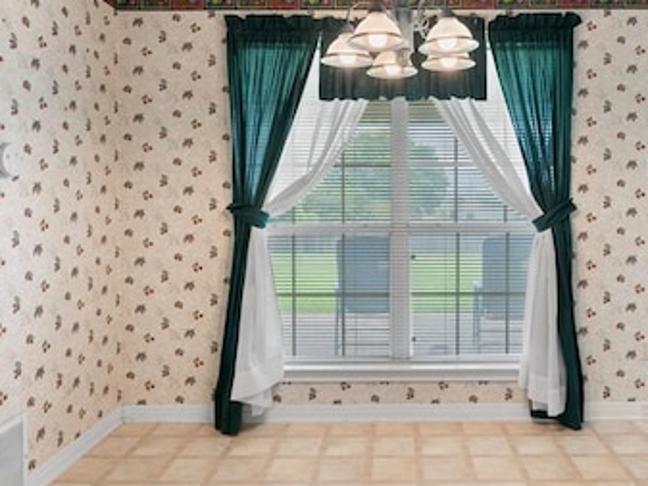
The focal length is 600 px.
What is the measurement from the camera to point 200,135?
3.56 meters

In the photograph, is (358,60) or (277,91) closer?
(358,60)

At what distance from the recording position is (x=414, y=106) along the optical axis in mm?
3469

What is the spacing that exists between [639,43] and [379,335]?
90.0 inches

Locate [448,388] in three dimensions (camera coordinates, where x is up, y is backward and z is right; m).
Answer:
(-0.86, -3.51, 0.75)

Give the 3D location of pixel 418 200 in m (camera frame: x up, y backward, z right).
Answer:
(0.25, -3.51, 0.57)

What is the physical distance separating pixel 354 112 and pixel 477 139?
28.8 inches

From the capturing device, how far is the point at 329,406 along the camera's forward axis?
3.60 metres

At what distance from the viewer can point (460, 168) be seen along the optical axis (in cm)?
346

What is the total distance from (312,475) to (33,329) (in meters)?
1.43

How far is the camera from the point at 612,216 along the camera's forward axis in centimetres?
330

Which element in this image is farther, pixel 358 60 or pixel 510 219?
pixel 510 219

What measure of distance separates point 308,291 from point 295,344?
1.10 ft

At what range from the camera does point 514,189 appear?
3334 mm

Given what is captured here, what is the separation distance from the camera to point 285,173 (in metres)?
3.55

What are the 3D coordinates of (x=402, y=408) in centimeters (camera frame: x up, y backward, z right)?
(-97, -354, 48)

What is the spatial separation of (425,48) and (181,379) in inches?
98.9

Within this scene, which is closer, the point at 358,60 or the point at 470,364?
the point at 358,60

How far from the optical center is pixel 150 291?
3663 millimetres

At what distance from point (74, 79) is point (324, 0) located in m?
1.41

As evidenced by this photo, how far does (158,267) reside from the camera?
365cm
